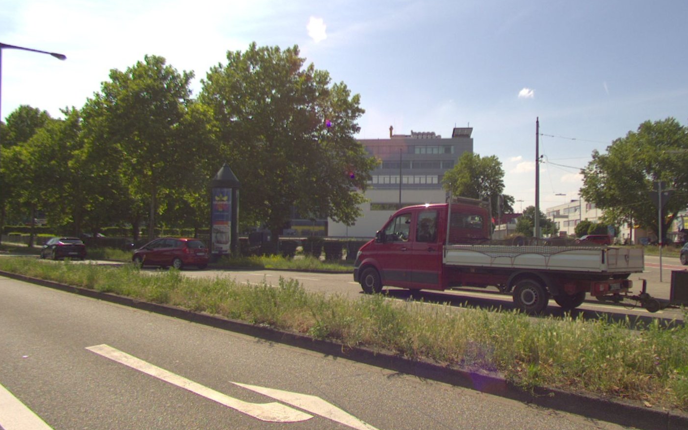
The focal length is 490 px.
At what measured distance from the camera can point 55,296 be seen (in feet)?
39.3

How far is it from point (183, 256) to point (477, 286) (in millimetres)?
15895

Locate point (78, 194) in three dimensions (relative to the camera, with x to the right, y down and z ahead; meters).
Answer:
(-20.61, -1.55, 39.51)

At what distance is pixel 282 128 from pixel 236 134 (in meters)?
3.41

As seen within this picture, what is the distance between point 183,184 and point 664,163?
72.6m

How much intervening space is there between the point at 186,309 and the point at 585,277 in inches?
278

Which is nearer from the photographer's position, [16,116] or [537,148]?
[537,148]

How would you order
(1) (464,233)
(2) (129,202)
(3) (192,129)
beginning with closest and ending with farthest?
(1) (464,233), (3) (192,129), (2) (129,202)

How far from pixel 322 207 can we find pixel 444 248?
81.6 ft

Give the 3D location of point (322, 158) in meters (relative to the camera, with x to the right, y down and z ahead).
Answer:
(-1.65, -4.51, 40.15)

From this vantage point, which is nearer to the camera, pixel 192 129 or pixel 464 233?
pixel 464 233

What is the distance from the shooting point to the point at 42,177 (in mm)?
38827

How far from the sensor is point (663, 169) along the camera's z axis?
241 feet

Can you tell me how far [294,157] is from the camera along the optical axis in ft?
113

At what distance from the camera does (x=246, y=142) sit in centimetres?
3539

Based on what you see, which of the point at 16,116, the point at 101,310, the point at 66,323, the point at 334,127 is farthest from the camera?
the point at 16,116

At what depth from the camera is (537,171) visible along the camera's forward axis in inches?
1403

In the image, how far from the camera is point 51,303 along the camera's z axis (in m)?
10.8

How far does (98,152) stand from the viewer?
1233 inches

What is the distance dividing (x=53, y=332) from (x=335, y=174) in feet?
103

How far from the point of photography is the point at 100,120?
32.2 meters

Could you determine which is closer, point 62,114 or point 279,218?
point 279,218

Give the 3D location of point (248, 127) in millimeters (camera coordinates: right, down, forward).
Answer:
(-6646, -6011, 34962)
